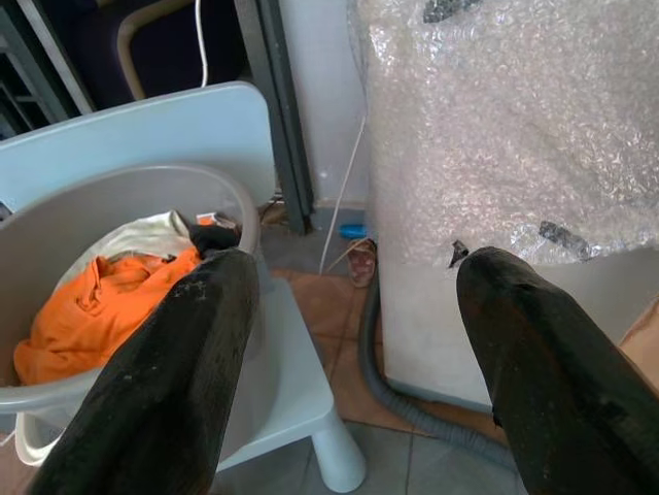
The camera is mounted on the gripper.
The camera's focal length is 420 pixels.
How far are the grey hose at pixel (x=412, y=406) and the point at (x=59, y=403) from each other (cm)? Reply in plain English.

The 3D distance between the grey hose at pixel (x=412, y=406) and the point at (x=59, y=403) comes to 69.5 centimetres.

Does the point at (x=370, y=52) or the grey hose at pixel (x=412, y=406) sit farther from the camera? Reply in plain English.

Of the point at (x=370, y=52) and the grey hose at pixel (x=412, y=406), the one farther from the camera is the grey hose at pixel (x=412, y=406).

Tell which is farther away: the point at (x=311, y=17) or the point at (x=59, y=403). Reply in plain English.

Of the point at (x=311, y=17) and the point at (x=59, y=403), the more distant from the viewpoint is the point at (x=311, y=17).

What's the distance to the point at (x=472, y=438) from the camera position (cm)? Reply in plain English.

The point at (x=472, y=438) appears at a camera distance of 81.9 centimetres.

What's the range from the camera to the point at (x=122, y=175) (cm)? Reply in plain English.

The camera sees the point at (x=122, y=175) at a depth of 54.6 centimetres.

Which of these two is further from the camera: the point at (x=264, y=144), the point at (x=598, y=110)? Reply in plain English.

When the point at (x=264, y=144) and the point at (x=598, y=110) are compared by camera distance, the farther is the point at (x=264, y=144).

